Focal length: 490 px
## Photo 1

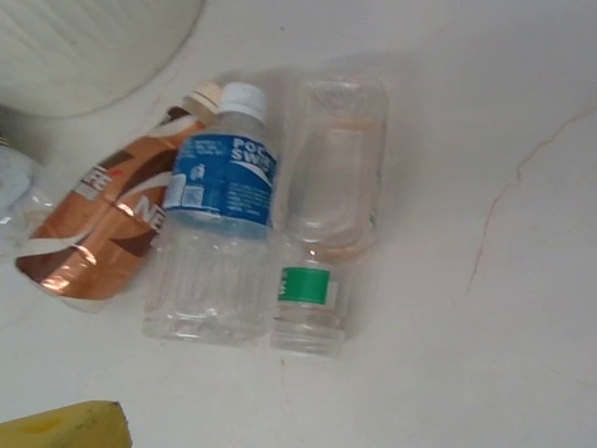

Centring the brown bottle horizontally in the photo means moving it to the right.
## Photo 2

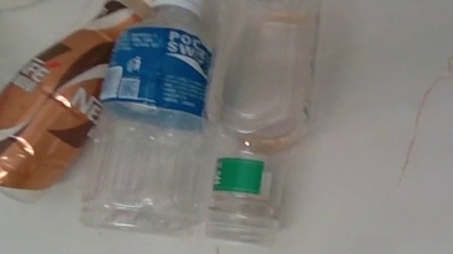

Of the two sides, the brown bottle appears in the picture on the left.
